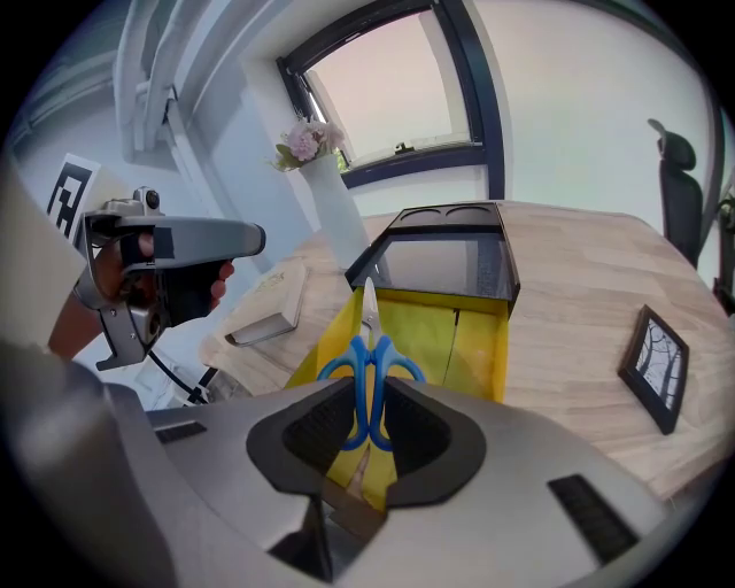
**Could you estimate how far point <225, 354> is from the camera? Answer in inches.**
Maybe 12.3 inches.

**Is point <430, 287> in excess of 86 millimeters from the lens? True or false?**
true

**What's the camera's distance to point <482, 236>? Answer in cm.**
23.0 centimeters, roughly.

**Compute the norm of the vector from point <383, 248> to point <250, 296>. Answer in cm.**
Estimated: 32.8 centimeters.

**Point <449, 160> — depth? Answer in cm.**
The depth is 66.0 centimeters.

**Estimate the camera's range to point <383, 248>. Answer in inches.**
11.5 inches from the camera.

